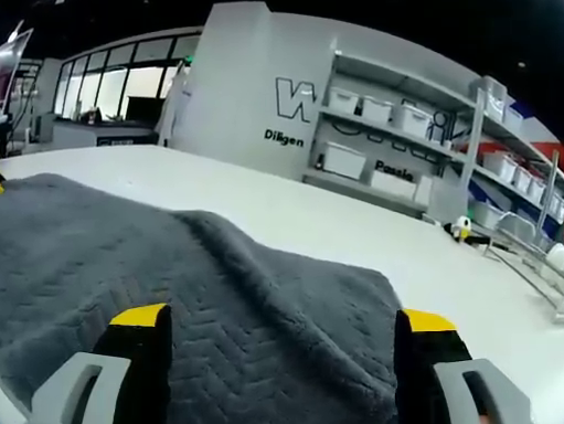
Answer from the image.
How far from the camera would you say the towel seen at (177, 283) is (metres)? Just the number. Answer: 0.196
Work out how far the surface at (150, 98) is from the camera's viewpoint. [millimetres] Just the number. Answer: 3051
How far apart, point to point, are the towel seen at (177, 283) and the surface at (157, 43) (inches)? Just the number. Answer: 182.1
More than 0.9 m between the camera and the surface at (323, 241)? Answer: No
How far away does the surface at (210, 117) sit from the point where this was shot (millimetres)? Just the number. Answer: 2513
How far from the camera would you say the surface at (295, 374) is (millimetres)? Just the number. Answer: 135
